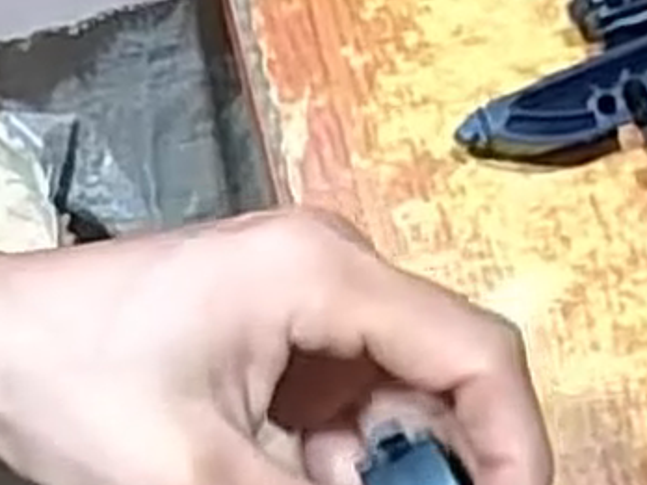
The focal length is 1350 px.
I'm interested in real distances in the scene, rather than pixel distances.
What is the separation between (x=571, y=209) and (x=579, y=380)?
0.145 ft

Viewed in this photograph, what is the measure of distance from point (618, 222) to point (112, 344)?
158mm

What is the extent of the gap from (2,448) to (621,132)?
181mm

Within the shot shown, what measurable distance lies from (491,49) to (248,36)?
6.4 cm

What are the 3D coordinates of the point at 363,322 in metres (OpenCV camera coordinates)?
(0.007, 0.014, 0.235)

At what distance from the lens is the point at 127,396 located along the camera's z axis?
0.234m

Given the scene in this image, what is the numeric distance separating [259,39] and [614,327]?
0.383 feet

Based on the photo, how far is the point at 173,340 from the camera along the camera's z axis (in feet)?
0.765

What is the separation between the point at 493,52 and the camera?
356 mm

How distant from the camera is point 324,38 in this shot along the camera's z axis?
355 millimetres

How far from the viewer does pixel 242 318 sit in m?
0.234

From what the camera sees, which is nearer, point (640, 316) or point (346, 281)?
point (346, 281)

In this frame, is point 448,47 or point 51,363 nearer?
point 51,363

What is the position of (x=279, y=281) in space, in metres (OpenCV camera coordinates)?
(-0.008, 0.007, 0.234)

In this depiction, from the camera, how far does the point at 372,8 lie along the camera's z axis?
1.173 feet

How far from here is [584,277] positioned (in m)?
0.337

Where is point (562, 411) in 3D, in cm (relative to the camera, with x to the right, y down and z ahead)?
(5.7, 4.0, 32.4)

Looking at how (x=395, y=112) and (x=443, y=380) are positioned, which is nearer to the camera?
(x=443, y=380)

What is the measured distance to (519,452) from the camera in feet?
0.779

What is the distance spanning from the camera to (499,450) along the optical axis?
0.238m
